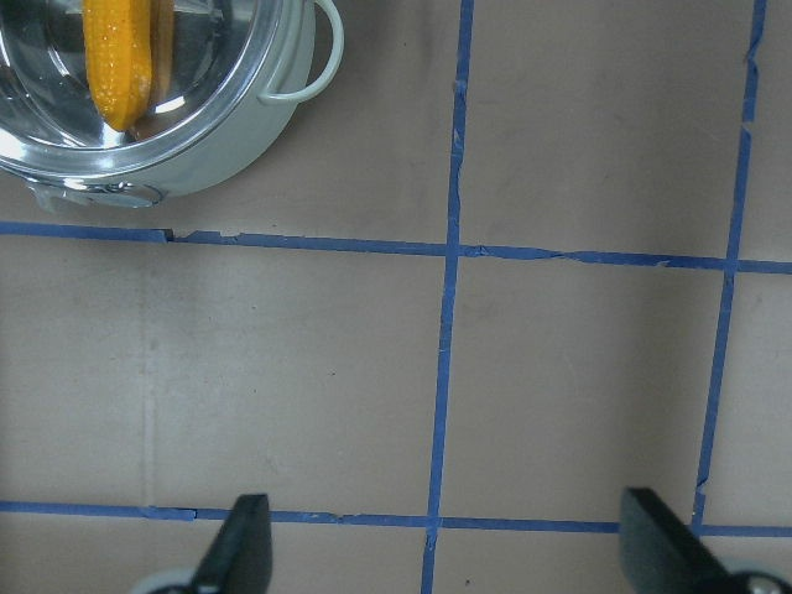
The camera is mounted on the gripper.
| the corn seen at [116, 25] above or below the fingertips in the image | Above. |
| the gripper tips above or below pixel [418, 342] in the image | Below. |
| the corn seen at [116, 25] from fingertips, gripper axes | Left: 19.1 cm, up: 21.1 cm and forward: 22.0 cm. |
